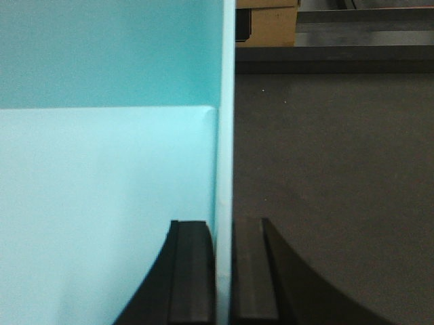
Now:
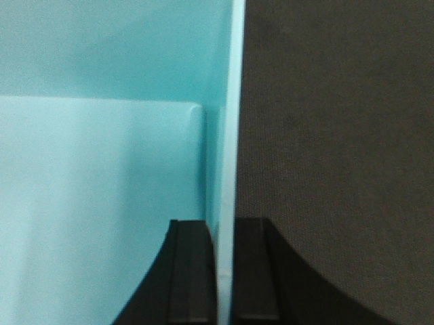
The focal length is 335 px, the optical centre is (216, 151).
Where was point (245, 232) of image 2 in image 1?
on the gripper
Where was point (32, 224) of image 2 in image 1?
hidden
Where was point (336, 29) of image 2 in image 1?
[327, 198]
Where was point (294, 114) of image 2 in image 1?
[299, 253]
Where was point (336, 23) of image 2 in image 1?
[327, 194]
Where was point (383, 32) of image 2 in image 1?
[359, 201]
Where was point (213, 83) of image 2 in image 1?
hidden
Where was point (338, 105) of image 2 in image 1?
[328, 250]
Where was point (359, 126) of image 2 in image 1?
[343, 265]
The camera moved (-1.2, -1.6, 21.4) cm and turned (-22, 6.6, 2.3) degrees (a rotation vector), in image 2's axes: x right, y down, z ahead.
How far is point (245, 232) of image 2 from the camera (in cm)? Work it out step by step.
Match in image 1: it moves with the camera, so can't triangulate
Depth ≈ 10.2 cm
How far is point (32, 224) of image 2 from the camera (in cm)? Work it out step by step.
Match in image 1: hidden, so can't triangulate
Depth ≈ 19.7 cm
